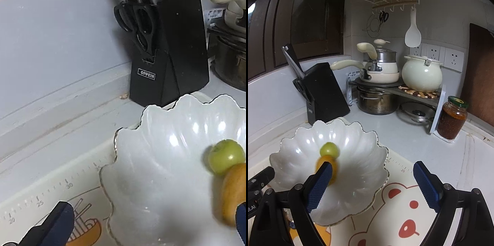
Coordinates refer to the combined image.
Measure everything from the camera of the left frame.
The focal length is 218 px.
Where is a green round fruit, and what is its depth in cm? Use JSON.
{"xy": [226, 157], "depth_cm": 26.5}
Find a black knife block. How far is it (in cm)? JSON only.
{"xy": [170, 45], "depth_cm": 31.7}
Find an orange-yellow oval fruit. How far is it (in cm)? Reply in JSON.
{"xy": [239, 192], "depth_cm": 22.8}
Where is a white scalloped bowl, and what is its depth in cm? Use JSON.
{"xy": [175, 158], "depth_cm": 29.9}
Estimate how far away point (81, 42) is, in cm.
33.3
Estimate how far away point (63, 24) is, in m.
0.289
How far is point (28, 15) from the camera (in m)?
0.241
